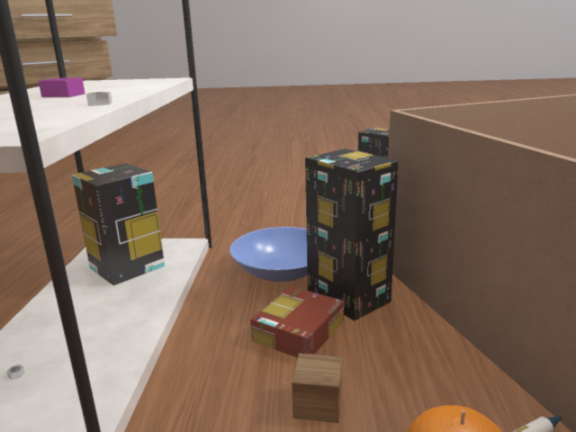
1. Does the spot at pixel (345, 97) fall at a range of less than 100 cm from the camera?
no
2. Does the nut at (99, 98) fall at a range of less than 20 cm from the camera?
no
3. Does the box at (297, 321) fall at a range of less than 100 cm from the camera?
yes
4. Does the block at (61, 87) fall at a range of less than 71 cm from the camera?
yes
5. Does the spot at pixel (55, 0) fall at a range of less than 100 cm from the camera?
no
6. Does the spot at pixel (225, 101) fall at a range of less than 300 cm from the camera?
yes
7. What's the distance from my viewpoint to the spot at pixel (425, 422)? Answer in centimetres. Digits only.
33.6
